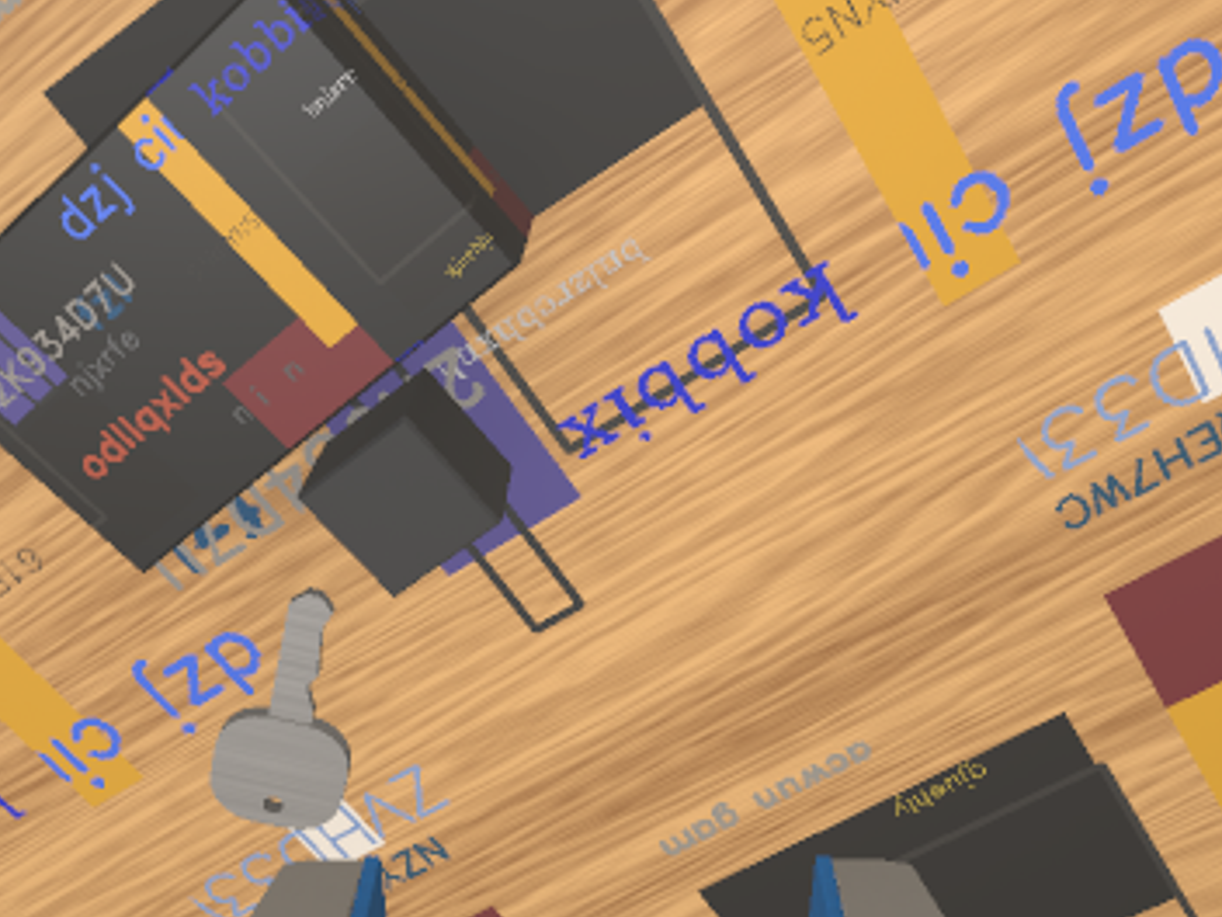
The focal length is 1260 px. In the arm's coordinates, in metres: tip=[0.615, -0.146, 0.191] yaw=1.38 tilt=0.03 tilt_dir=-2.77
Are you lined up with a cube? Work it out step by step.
Cube: pixel (407, 484)
Going straight down, the gripper lands at: (612, 385)
Offset right in the picture ≈ -0.031 m
Offset up in the picture ≈ -0.008 m
Picture right, in the arm's axes = (cos(yaw), sin(yaw)) = (cos(1.38), sin(1.38)) = (0.190, 0.982)
Picture up, in the arm's axes = (-sin(yaw), cos(yaw)) = (-0.982, 0.190)
Move = offset right × picture right + offset up × picture up = -0.031 × (0.190, 0.982) + (-0.008) × (-0.982, 0.190) = (0.002, -0.032) m
Goal = tip + move = (0.615, -0.146) + (0.002, -0.032) = (0.617, -0.178) m
Distance to move = √(0.002² + (-0.032)²) = 0.032 m
Lined up (within 0.02 m)? 0.032 ≥ 0.02, so no
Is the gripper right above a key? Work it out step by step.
Key: pixel (286, 738)
Going straight down, the gripper lands at: (612, 385)
Offset right in the picture ≈ -0.061 m
Offset up in the picture ≈ -0.072 m
Picture right, in the arm's axes = (cos(yaw), sin(yaw)) = (cos(1.38), sin(1.38)) = (0.190, 0.982)
Picture up, in the arm's axes = (-sin(yaw), cos(yaw)) = (-0.982, 0.190)
Move = offset right × picture right + offset up × picture up = -0.061 × (0.190, 0.982) + (-0.072) × (-0.982, 0.190) = (0.059, -0.074) m
Goal = tip + move = (0.615, -0.146) + (0.059, -0.074) = (0.674, -0.220) m
Distance to move = √(0.059² + (-0.074)²) = 0.095 m
Lined up (within 0.02 m)? 0.095 ≥ 0.02, so no
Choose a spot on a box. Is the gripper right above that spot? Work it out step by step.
Box: pixel (223, 269)
Going straight down, the gripper lands at: (612, 385)
Offset right in the picture ≈ -0.053 m
Offset up in the picture ≈ 0.027 m
Picture right, in the arm's axes = (cos(yaw), sin(yaw)) = (cos(1.38), sin(1.38)) = (0.190, 0.982)
Picture up, in the arm's axes = (-sin(yaw), cos(yaw)) = (-0.982, 0.190)
Move = offset right × picture right + offset up × picture up = -0.053 × (0.190, 0.982) + 0.027 × (-0.982, 0.190) = (-0.037, -0.047) m
Goal = tip + move = (0.615, -0.146) + (-0.037, -0.047) = (0.578, -0.193) m
Distance to move = √((-0.037)² + (-0.047)²) = 0.060 m
Lined up (within 0.02 m)? 0.060 ≥ 0.02, so no
